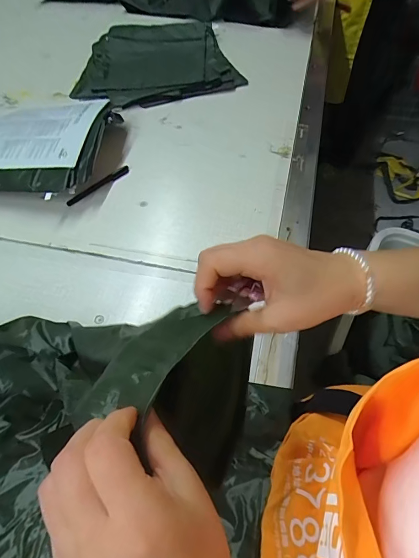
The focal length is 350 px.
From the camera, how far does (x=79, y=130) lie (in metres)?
0.639

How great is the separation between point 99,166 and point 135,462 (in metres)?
0.605

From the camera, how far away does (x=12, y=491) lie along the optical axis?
40.6cm

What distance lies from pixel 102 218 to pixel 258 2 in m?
0.801

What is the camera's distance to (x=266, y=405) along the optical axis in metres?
0.440

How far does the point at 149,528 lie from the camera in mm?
141

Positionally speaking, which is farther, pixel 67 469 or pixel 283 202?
pixel 283 202

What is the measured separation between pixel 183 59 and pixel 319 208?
3.175ft

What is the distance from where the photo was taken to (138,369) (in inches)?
8.36

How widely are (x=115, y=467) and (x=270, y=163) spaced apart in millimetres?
646

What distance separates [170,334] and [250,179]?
503mm

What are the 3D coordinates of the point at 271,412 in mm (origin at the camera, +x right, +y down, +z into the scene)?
(77, 164, 434)

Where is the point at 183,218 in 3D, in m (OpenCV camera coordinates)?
(-0.046, -0.107, 0.623)

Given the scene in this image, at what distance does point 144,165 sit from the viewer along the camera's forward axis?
684 millimetres

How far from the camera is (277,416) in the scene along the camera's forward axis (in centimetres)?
43.0

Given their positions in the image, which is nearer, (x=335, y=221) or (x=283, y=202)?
(x=283, y=202)

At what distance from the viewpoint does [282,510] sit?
32.1 centimetres

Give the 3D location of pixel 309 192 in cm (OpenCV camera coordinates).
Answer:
(18.1, -15.7, 63.7)

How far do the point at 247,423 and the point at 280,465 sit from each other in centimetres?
6.4

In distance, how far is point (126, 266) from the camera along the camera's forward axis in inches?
22.55

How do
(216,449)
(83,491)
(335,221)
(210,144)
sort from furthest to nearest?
(335,221)
(210,144)
(216,449)
(83,491)

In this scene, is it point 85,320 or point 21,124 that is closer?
point 85,320

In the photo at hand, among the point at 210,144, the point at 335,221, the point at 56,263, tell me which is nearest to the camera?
the point at 56,263
